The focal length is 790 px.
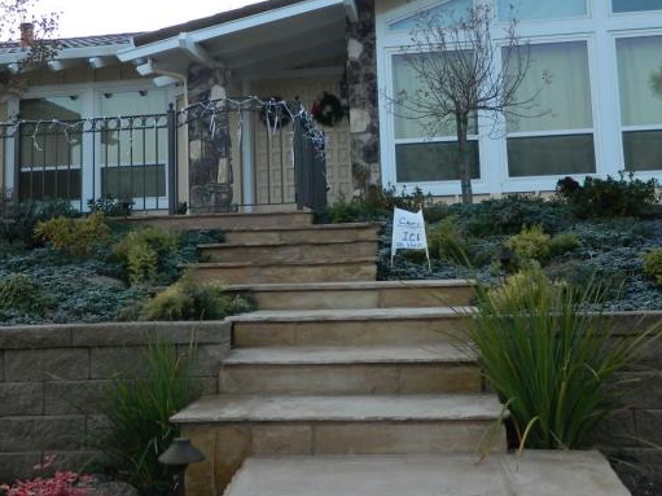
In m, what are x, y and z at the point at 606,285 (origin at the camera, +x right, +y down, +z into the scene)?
(1.49, 0.20, 4.39)

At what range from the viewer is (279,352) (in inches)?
170

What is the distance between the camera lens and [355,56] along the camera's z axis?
940 cm

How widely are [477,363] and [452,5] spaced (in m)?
6.36

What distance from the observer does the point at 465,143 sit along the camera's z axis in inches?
326

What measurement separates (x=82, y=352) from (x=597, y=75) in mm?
6977

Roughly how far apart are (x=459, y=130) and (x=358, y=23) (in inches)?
82.1

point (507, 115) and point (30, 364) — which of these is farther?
point (507, 115)

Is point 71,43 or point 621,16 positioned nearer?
point 621,16

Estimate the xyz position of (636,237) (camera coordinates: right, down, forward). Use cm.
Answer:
(231, -9, 609)

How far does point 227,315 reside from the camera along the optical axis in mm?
4779

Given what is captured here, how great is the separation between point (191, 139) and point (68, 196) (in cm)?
279

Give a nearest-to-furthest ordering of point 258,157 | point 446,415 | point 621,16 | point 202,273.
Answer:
point 446,415 → point 202,273 → point 621,16 → point 258,157

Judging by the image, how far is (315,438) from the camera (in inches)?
140

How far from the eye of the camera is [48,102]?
12.0 meters

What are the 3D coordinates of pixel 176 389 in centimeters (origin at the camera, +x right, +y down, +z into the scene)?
(-73, 66, 380)

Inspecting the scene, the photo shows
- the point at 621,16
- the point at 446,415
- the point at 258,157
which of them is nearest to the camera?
the point at 446,415

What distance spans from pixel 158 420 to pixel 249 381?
547mm

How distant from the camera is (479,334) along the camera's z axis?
371cm

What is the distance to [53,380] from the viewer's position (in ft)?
13.3

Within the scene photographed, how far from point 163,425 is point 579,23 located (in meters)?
7.28

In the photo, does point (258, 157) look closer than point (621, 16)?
No

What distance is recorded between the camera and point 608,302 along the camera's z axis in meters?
4.66
